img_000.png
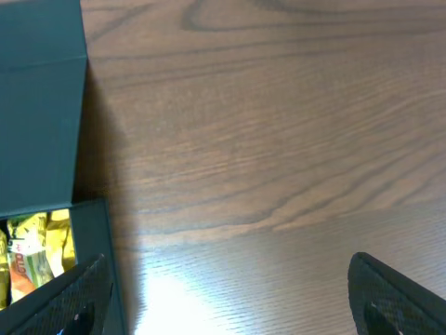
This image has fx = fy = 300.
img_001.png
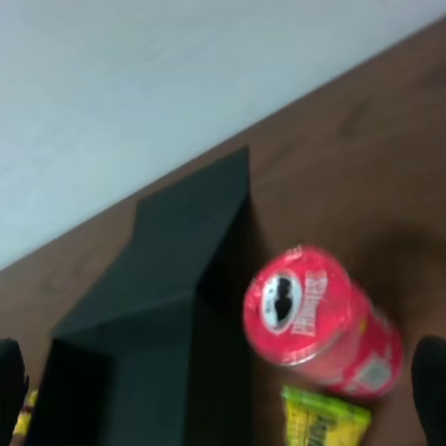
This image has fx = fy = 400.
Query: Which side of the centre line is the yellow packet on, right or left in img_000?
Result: left
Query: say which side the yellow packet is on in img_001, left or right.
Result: right
